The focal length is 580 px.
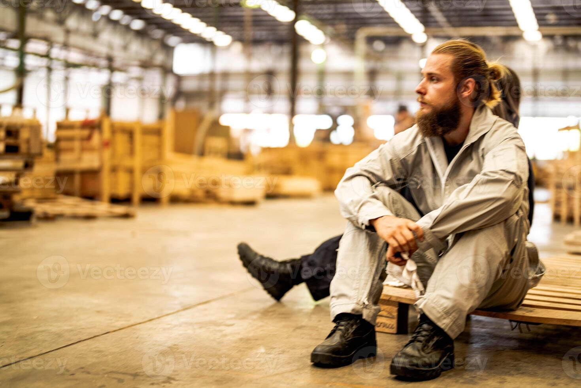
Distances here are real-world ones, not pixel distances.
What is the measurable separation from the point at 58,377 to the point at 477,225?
5.27 feet

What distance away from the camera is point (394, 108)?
97.5ft

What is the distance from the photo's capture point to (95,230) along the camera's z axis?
6.97 m

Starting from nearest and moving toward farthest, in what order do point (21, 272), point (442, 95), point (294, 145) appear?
point (442, 95) < point (21, 272) < point (294, 145)

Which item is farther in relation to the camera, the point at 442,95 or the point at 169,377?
the point at 442,95

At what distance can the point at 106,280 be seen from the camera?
13.1 feet

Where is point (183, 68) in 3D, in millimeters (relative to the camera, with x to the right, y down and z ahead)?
(-5928, -6962, 32312)

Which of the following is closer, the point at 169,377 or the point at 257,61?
the point at 169,377

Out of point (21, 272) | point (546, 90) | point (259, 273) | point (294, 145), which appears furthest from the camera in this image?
point (546, 90)

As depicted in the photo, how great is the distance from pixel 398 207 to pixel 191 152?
12287mm

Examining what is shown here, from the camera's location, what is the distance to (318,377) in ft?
6.89

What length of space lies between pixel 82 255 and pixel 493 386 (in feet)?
12.9

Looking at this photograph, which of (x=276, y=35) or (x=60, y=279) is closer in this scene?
(x=60, y=279)

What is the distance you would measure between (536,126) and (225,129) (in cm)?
1929

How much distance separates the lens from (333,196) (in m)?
17.0

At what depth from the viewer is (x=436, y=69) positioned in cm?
246

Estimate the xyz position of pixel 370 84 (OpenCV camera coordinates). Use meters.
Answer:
(4.13, -5.69, 30.14)

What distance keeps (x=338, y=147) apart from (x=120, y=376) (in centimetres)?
1700

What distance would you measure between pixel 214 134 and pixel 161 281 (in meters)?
11.6

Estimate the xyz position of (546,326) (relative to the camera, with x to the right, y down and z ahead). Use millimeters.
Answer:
(1350, 696, 3066)

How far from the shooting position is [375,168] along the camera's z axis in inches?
100

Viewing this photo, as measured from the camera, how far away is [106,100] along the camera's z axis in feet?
86.1

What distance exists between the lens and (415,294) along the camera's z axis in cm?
242
